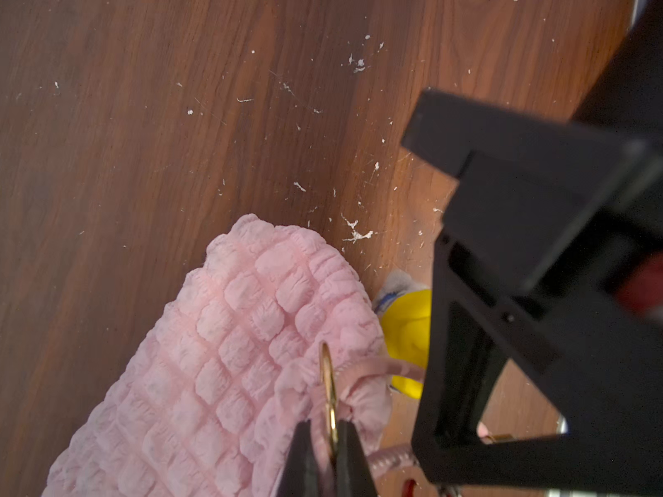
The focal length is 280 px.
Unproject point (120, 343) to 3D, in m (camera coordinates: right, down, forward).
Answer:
(-0.184, 0.077, 0.235)

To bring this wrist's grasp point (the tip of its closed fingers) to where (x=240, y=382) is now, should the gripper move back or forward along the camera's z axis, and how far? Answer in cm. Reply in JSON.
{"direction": "forward", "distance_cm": 7.6}

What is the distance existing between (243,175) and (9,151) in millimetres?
232

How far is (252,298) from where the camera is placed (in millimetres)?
175

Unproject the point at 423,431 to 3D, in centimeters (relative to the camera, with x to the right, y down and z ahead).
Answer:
(2.9, 5.5, 8.8)

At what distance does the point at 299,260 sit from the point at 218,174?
5.46 inches

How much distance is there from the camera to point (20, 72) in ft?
0.906

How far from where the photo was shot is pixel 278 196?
9.82 inches

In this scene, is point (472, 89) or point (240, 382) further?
point (472, 89)

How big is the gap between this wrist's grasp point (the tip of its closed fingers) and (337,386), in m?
0.010

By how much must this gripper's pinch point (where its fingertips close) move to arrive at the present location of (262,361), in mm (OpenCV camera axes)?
(-40, 10, 73)

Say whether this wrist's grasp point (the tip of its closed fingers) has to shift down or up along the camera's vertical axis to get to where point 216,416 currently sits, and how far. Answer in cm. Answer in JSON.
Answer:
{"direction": "down", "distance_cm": 4.4}

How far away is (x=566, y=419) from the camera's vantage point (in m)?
0.049

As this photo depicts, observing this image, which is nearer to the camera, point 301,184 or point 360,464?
point 360,464

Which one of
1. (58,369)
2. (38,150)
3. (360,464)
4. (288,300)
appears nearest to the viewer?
(360,464)

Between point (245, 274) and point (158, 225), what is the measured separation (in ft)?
0.418

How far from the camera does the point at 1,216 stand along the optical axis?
25.6 cm

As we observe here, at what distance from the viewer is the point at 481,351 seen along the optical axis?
0.256ft

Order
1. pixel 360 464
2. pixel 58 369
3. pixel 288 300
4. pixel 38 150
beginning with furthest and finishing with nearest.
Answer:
pixel 38 150
pixel 58 369
pixel 288 300
pixel 360 464

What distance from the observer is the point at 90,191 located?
256 millimetres

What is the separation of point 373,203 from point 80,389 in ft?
0.965

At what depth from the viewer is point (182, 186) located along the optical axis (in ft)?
0.832

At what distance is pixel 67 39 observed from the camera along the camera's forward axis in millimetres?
279

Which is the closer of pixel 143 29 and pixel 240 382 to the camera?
pixel 240 382

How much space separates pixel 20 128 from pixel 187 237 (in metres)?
0.201

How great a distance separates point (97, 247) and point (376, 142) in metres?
0.268

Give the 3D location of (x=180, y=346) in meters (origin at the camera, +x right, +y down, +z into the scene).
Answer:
(-0.105, 0.064, 0.189)
